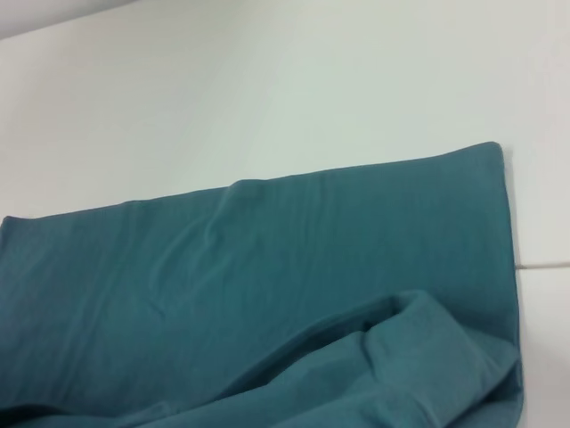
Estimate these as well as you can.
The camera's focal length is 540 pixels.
[request] hey which is further back, the surface at (202, 53) or the blue shirt at (267, 267)
[reply] The surface at (202, 53)
[request] How far does the camera sit from the surface at (525, 70)?
[reply] 495 mm
[request] distance from the blue shirt at (267, 267) to the surface at (160, 344)?
[reply] 105 mm
